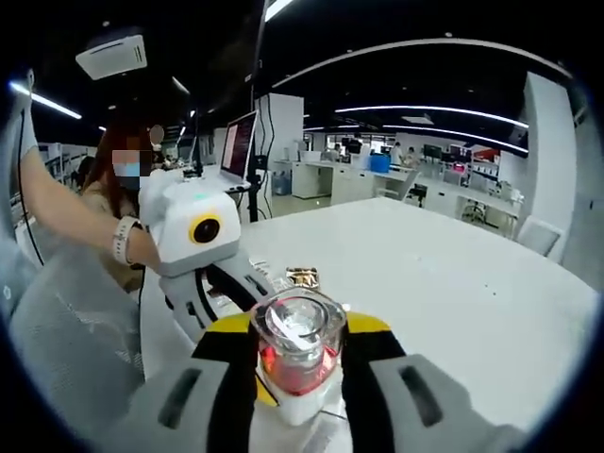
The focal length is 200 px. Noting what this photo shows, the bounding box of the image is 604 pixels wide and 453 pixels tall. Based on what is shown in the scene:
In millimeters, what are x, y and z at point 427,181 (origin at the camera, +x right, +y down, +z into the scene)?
(1767, -621, 2296)

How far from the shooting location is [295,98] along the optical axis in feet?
13.924

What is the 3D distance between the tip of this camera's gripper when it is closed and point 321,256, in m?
0.339

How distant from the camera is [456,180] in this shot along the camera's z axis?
2995 millimetres

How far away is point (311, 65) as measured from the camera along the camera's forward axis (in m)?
2.843

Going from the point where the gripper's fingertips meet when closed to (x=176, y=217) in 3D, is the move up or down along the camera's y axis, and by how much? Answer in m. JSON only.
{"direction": "up", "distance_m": 0.061}

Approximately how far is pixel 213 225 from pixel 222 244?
2.5 centimetres

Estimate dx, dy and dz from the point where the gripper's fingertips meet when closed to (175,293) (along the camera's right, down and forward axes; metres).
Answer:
(-0.113, -0.001, 0.005)

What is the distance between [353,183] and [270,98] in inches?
121.91

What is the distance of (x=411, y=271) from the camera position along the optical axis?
0.393 m

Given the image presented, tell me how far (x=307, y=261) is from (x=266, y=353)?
357 millimetres

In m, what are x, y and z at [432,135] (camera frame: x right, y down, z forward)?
(3.832, -2.637, 4.376)

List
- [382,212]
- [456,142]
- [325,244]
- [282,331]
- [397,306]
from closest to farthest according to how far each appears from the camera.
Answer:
1. [282,331]
2. [397,306]
3. [325,244]
4. [382,212]
5. [456,142]

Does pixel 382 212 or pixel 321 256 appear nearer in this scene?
pixel 321 256

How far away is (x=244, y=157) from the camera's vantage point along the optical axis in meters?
0.599

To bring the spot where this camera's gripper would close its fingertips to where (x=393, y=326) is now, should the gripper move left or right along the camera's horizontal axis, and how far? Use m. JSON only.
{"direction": "right", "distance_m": 0.132}

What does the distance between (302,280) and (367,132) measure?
20.008ft

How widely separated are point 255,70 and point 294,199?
3.486 meters

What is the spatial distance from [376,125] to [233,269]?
20.677ft

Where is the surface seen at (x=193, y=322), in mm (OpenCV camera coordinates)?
(-83, 75, 127)

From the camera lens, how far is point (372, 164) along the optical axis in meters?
2.734

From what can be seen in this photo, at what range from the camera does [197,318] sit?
0.425 feet

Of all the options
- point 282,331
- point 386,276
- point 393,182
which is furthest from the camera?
point 393,182

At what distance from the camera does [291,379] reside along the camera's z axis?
3.19 inches

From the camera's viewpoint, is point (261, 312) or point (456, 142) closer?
point (261, 312)

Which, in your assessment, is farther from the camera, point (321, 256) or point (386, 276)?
point (321, 256)

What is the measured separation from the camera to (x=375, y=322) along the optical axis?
0.297 feet
